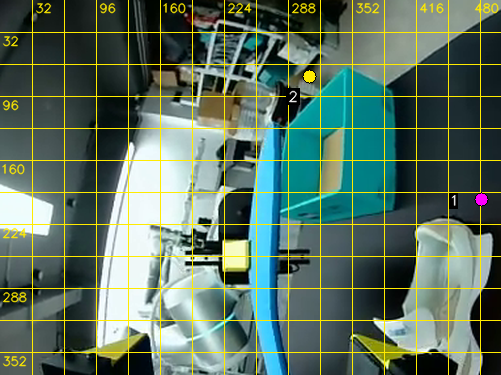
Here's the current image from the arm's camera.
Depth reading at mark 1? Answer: ~0.30 metres
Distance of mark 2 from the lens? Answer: ~3.61 metres
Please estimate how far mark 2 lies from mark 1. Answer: ~3.70 metres
